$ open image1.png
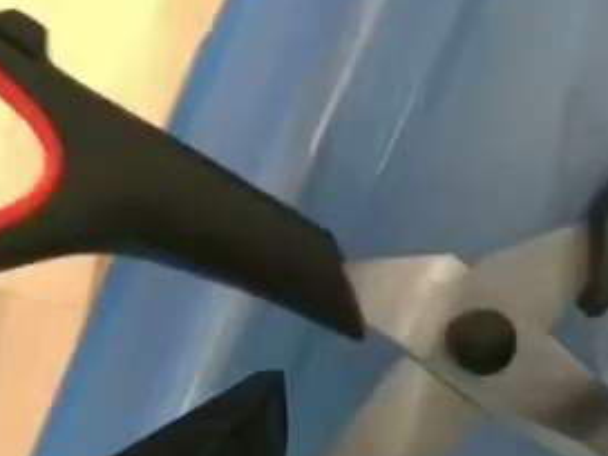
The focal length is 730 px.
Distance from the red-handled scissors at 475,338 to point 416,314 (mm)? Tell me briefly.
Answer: That's roughly 9 mm.
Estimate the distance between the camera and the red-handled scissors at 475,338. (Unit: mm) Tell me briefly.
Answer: 102 mm or so.
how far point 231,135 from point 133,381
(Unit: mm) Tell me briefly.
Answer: That's roughly 53 mm.
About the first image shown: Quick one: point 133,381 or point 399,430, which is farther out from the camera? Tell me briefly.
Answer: Point 133,381 lies farther out.
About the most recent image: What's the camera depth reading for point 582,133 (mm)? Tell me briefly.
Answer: 131 mm from the camera.
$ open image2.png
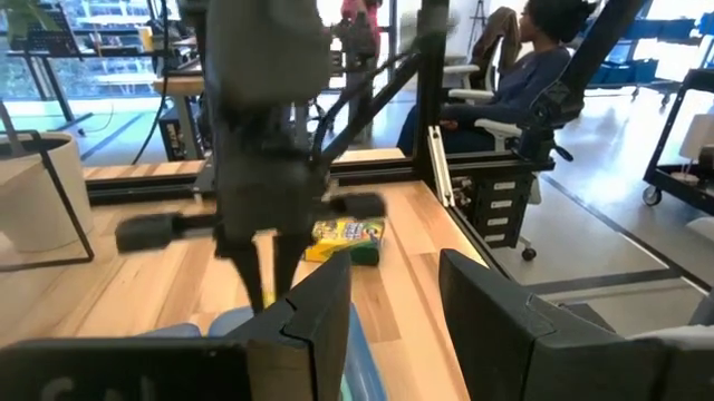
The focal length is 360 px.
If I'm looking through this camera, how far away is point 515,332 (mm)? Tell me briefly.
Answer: Somewhere near 63 mm.
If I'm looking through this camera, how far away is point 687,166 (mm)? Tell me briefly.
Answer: I'd estimate 2339 mm.
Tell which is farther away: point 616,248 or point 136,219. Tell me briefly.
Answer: Point 616,248.
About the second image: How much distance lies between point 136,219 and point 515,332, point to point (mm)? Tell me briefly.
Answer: That's roughly 240 mm.
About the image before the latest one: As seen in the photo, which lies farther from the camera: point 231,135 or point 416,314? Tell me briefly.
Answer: Point 231,135, I'd say.
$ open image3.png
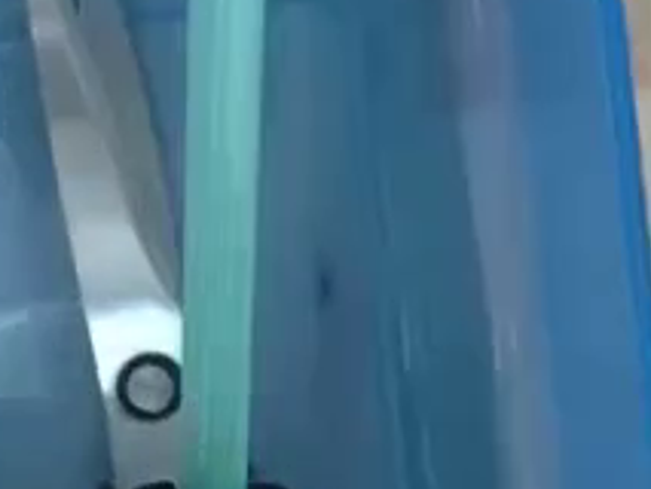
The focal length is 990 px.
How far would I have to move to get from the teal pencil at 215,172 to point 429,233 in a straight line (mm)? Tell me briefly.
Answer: Approximately 82 mm.
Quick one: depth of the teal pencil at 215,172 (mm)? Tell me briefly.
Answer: Around 94 mm.
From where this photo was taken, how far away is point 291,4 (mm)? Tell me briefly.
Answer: About 171 mm.
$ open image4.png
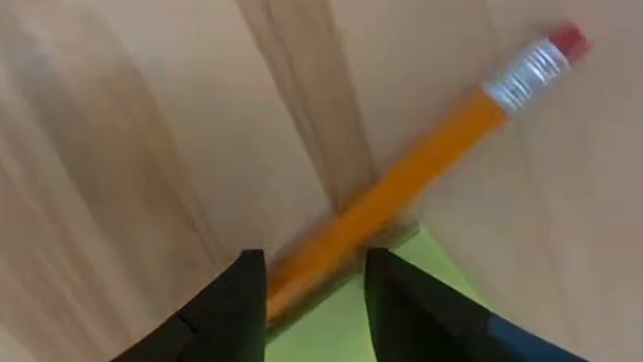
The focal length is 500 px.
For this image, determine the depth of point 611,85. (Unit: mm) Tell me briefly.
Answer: Estimated at 123 mm.
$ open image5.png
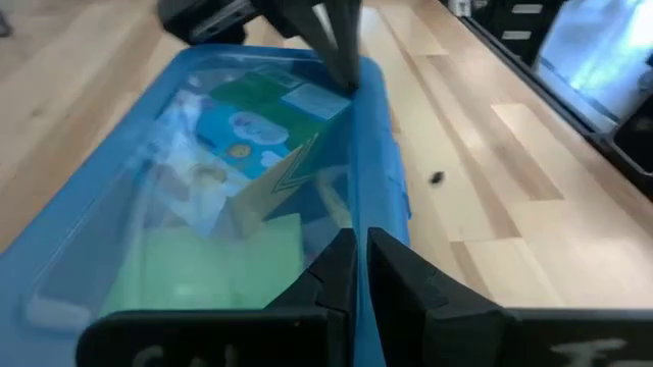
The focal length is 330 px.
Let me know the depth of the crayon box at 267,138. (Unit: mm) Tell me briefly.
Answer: The crayon box at 267,138 sits about 181 mm away.
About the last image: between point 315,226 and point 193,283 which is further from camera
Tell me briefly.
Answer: Point 315,226 lies farther out.
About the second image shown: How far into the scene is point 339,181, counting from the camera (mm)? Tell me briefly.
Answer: 678 mm or so.
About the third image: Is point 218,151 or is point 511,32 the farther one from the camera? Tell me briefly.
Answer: I think point 511,32.
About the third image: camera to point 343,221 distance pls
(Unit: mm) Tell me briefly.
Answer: About 170 mm from the camera.
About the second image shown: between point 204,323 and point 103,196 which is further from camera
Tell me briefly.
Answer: Point 103,196, I'd say.
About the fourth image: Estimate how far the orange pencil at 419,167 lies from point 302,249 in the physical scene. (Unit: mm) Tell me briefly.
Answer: About 34 mm.
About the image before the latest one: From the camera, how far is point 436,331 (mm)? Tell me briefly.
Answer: Approximately 72 mm.
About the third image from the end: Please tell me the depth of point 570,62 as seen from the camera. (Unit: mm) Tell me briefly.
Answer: It's about 174 mm away.
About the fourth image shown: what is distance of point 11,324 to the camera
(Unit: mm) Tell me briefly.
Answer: I'd estimate 121 mm.
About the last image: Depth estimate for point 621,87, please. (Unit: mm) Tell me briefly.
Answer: Around 2106 mm.
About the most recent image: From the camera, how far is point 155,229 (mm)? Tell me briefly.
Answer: 164 mm.
